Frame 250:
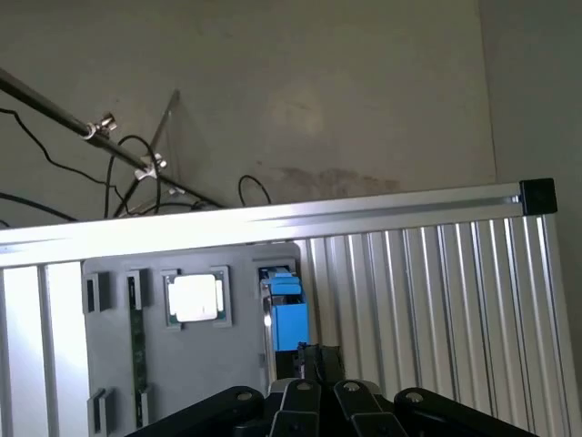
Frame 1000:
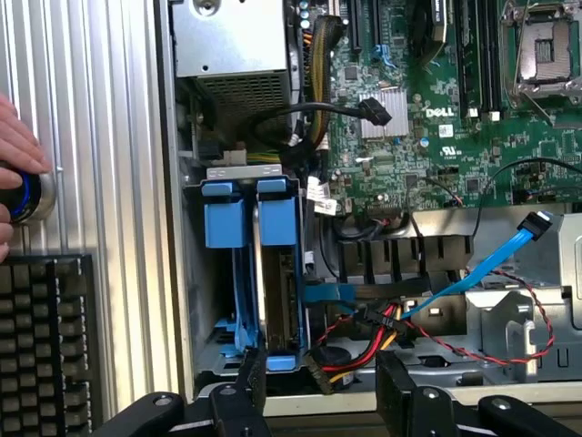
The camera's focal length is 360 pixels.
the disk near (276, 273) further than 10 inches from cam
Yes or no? No
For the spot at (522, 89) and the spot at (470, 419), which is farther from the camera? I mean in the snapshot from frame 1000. Farther: the spot at (522, 89)
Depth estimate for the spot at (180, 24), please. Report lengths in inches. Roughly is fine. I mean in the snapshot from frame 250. The depth is 48 inches.
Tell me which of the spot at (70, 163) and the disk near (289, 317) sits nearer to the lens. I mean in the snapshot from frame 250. The disk near (289, 317) is in front.
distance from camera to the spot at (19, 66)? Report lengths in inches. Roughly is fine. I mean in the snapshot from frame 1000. It's 15 inches away.
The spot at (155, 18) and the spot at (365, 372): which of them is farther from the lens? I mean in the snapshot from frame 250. Probably the spot at (155, 18).
